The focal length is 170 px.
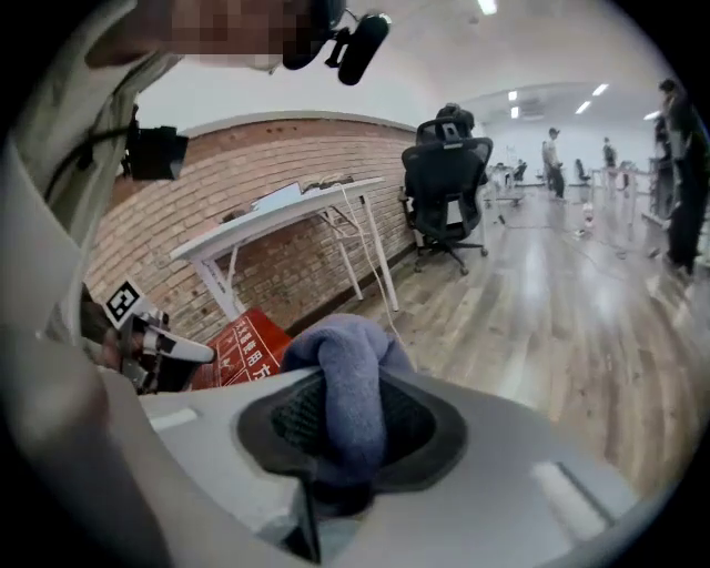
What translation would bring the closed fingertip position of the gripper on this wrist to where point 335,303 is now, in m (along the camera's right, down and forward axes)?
(-0.163, 0.114, 1.267)

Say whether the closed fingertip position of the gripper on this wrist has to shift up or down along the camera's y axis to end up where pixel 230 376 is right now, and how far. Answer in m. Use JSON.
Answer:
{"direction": "down", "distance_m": 0.089}

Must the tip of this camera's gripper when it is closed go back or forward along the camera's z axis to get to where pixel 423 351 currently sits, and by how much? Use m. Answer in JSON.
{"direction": "forward", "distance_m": 0.578}

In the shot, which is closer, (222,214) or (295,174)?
(222,214)

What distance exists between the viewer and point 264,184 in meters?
0.917

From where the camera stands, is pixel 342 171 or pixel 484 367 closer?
pixel 484 367

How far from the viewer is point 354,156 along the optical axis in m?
1.399

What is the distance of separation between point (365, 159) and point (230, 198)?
4.432 feet

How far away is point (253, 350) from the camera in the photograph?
0.236 m

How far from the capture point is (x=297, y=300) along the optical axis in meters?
1.152

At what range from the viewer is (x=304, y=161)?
107.7 centimetres

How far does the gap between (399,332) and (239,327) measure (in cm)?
72.2

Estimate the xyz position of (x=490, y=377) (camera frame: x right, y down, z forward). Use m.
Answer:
(0.484, 0.340, 0.457)

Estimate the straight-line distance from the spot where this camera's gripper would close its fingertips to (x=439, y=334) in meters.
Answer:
0.751

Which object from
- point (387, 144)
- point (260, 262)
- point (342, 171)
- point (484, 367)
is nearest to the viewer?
point (484, 367)

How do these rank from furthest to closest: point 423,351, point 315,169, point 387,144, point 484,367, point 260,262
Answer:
point 387,144, point 315,169, point 260,262, point 423,351, point 484,367

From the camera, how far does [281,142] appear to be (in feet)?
3.060

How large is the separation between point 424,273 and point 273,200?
1077 mm

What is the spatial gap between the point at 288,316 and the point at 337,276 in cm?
50.7

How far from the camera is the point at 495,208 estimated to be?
1719 mm

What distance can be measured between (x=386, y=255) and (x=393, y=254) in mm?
73

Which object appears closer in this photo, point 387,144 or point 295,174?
point 295,174

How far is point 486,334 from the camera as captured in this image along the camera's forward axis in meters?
0.602

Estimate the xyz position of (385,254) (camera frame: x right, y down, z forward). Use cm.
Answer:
(31.6, -30.9, 176.2)

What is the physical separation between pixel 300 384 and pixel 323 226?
1293mm

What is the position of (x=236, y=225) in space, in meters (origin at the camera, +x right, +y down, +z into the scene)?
(-0.316, -0.153, 0.376)

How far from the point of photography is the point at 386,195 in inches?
69.27
